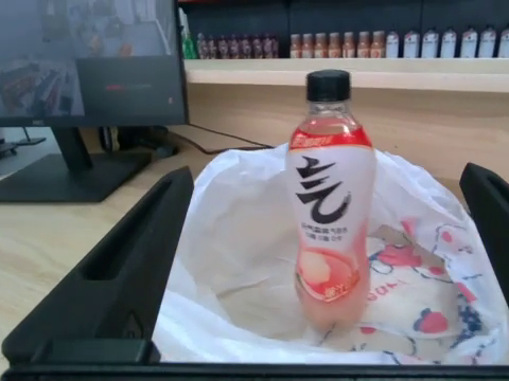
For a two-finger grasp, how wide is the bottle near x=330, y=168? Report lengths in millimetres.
57 mm
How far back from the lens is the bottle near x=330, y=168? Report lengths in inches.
8.8 in
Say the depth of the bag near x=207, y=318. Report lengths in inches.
9.7 in
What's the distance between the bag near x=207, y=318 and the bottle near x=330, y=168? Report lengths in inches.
5.4 in
